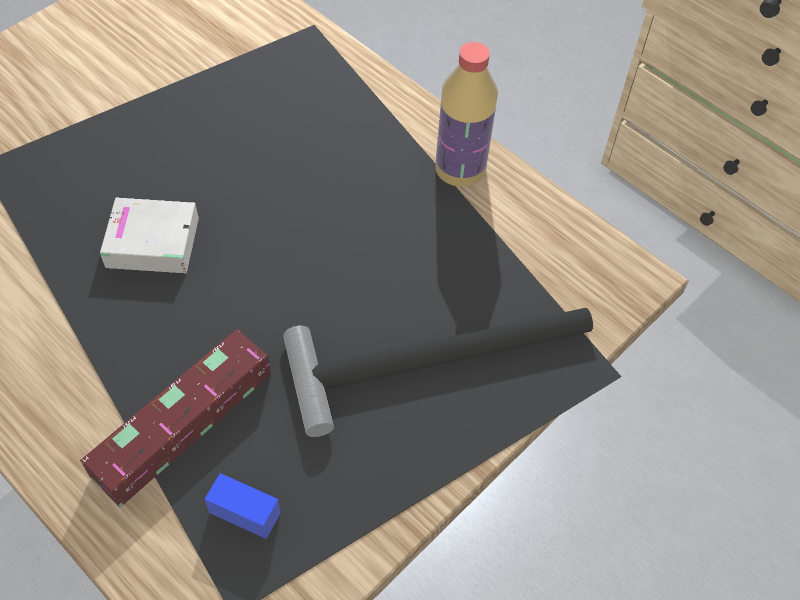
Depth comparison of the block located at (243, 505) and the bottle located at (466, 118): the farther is the bottle.
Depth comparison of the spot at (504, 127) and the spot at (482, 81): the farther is the spot at (504, 127).
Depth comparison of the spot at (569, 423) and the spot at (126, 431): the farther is the spot at (569, 423).
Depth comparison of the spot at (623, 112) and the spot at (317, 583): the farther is the spot at (623, 112).
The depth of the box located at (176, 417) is 907 millimetres.
